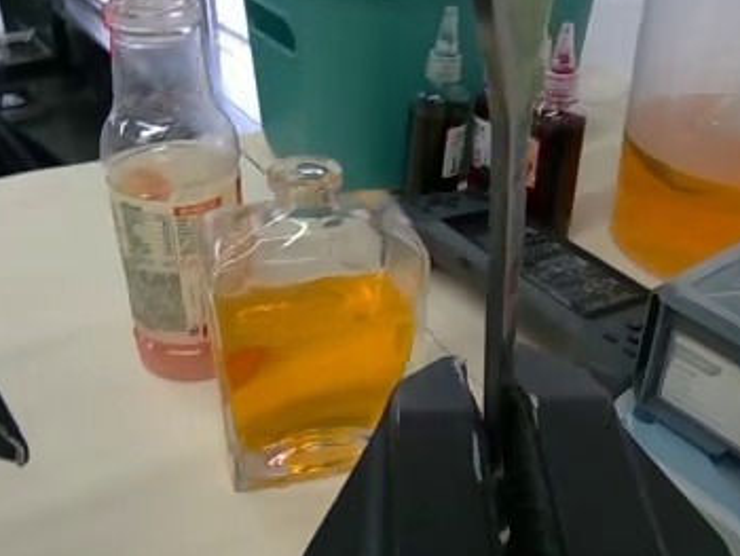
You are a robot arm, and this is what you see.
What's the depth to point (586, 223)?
Estimated at 57.9 cm.
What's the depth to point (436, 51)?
Estimated at 51.7 cm.
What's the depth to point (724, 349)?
Estimated at 32.9 cm.
